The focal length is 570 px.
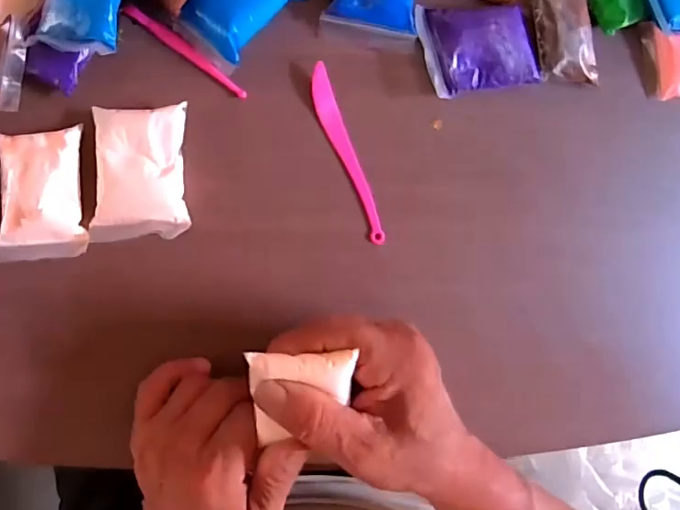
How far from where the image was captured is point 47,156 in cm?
26.7

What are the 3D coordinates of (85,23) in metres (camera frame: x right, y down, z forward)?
(-0.122, -0.120, 0.247)

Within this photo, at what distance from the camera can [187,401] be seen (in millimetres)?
278

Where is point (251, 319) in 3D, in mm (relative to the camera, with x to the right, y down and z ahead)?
(-48, 35, 306)

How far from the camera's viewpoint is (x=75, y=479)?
0.371 m

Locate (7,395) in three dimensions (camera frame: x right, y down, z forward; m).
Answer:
(-0.192, 0.083, 0.281)

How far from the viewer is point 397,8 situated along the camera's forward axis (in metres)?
0.299

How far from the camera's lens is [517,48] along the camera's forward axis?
312 millimetres

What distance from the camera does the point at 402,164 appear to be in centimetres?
31.5

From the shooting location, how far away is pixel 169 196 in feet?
0.927

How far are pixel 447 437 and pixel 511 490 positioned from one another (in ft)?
0.196

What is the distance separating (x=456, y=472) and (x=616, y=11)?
302 millimetres

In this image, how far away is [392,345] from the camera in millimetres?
252

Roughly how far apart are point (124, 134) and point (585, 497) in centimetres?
54.3

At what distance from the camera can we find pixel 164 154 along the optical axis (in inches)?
11.02

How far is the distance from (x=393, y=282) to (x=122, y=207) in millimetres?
154
